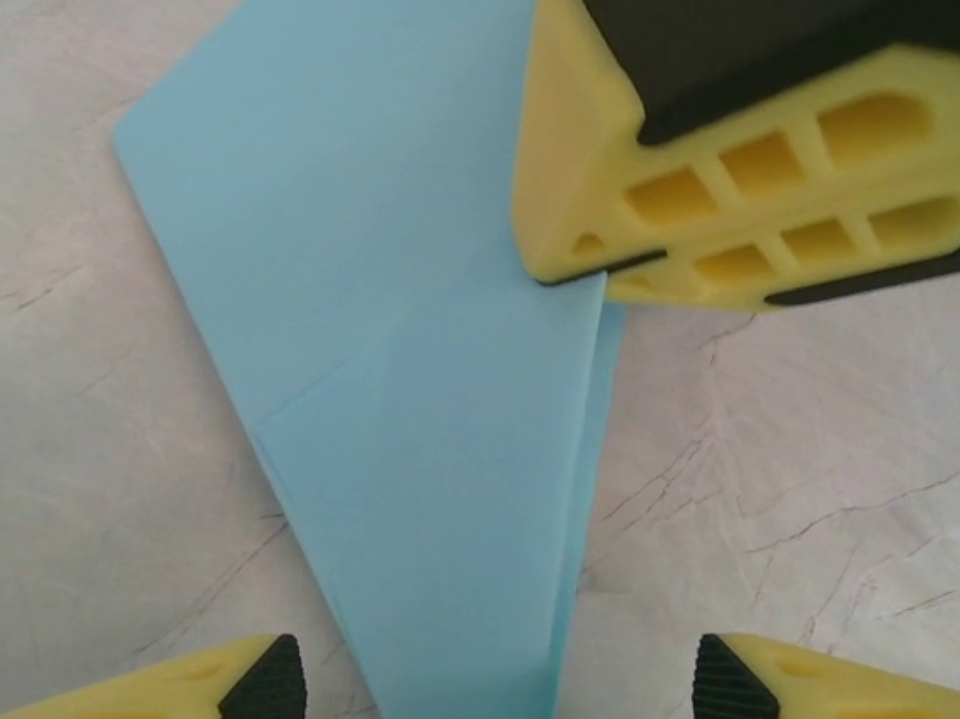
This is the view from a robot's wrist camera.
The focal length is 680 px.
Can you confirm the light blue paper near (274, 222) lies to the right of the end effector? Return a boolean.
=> False
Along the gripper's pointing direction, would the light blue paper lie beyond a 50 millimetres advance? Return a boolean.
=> True
